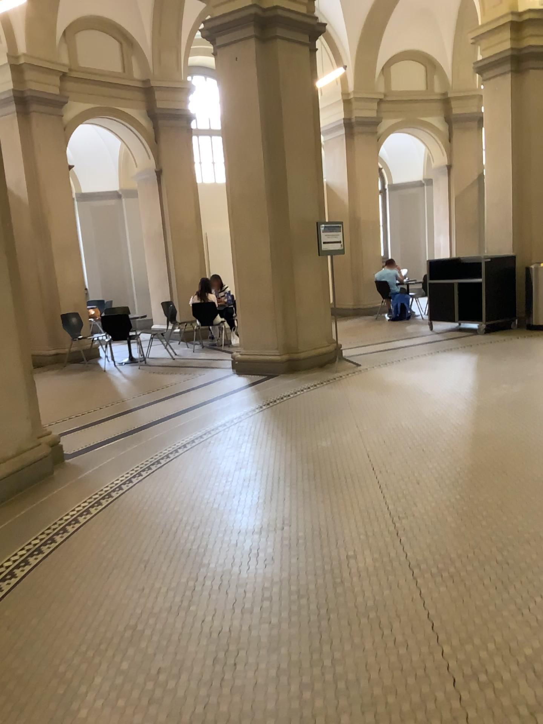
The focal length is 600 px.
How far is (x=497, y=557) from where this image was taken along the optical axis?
2789mm

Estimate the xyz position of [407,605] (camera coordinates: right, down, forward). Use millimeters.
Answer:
(551, 1004, 2475)

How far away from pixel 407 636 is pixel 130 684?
1026 mm

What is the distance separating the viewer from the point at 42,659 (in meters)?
2.31

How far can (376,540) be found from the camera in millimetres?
3043

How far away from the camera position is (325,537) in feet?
10.2

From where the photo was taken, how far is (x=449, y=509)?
3330 millimetres

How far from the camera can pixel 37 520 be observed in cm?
362

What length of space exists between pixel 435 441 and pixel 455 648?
240 cm

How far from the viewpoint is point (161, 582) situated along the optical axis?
2797mm

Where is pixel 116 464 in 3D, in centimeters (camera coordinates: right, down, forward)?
(-117, 78, 451)

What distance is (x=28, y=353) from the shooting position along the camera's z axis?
14.9ft

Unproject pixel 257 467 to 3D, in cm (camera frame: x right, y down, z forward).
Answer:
(-11, 75, 425)

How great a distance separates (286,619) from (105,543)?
48.9 inches

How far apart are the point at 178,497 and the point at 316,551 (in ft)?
3.74

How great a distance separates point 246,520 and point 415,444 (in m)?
1.64

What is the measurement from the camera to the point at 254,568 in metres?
2.87
